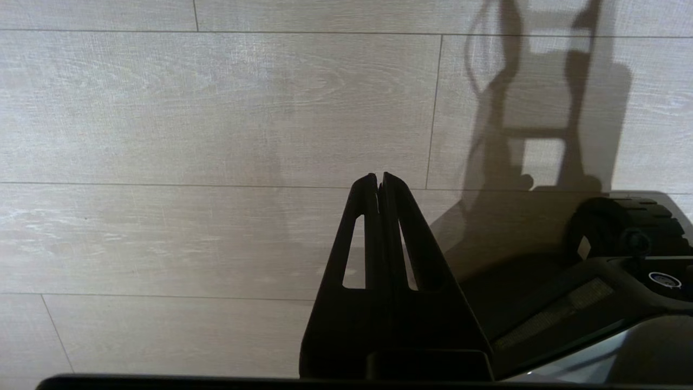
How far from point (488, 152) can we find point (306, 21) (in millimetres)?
280

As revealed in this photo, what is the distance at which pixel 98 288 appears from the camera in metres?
0.58

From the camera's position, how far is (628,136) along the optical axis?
0.45 metres

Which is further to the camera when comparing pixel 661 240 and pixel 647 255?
pixel 661 240

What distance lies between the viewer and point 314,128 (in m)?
0.46

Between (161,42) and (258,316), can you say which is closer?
(161,42)

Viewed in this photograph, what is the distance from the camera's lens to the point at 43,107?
1.499 feet

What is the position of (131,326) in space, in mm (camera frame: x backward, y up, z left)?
(-610, -223, 378)

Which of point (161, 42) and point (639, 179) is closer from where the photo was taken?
point (161, 42)

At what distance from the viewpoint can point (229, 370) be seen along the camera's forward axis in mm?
646

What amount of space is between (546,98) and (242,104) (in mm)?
379

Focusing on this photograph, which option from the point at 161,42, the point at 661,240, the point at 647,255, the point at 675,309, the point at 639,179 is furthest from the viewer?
the point at 639,179

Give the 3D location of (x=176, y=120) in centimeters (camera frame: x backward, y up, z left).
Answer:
(-45.8, 10.2, 22.4)

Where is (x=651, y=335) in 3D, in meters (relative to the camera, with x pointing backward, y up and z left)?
(-0.273, -0.107, -0.236)

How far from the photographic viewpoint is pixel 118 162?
484 millimetres

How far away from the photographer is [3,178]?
0.50 meters

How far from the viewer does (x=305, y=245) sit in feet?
1.74

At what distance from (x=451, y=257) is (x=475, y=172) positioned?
0.446ft

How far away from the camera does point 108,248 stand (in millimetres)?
545

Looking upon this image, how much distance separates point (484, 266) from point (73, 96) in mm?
613

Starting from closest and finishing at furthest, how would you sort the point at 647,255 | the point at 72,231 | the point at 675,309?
1. the point at 675,309
2. the point at 647,255
3. the point at 72,231

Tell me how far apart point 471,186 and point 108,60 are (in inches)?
19.37

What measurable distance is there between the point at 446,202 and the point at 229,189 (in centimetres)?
30.5
